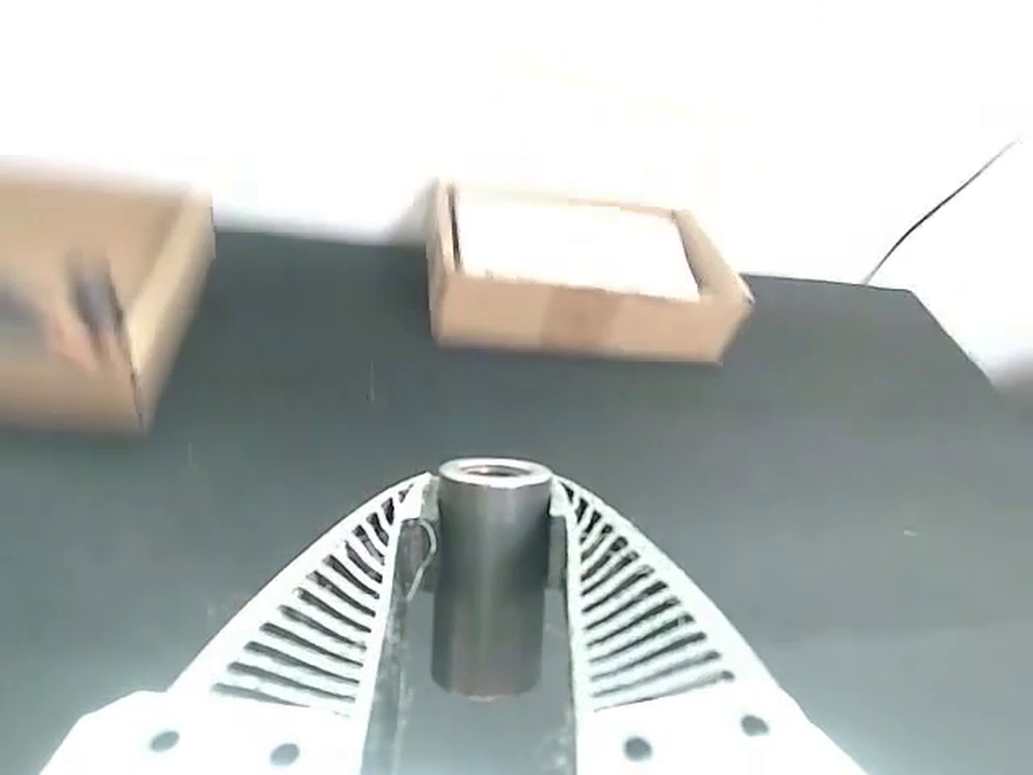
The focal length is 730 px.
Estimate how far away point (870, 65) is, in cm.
46.6
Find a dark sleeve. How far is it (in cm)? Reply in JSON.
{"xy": [488, 596], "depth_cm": 12.1}
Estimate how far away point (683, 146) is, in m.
0.485
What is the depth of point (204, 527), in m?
0.295
